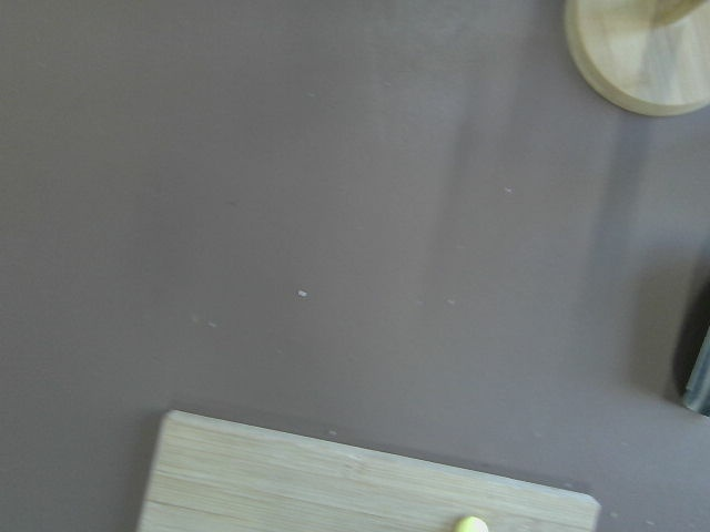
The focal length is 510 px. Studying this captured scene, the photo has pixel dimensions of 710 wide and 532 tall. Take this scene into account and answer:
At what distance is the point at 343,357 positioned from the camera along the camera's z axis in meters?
0.394

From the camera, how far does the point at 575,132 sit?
39.6cm

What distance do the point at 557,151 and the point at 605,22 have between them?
102mm

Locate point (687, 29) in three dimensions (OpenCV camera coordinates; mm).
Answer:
(252, -179, 388)

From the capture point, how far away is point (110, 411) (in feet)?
1.286

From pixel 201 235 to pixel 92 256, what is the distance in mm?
84

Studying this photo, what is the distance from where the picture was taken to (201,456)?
37.5 cm

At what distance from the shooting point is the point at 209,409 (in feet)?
1.287

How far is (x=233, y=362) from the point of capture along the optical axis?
1.289 feet

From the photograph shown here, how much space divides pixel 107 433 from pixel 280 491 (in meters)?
0.141

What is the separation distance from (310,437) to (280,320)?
3.62 inches

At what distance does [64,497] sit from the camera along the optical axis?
39.1 centimetres

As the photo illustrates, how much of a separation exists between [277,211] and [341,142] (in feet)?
0.235

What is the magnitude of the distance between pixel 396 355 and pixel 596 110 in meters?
0.245

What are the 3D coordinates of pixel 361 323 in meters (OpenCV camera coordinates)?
(0.004, 0.045, 0.394)

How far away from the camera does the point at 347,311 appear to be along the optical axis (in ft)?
1.292

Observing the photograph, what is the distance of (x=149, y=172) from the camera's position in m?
0.392

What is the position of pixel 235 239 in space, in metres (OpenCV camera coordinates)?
(-0.092, -0.019, 0.393)
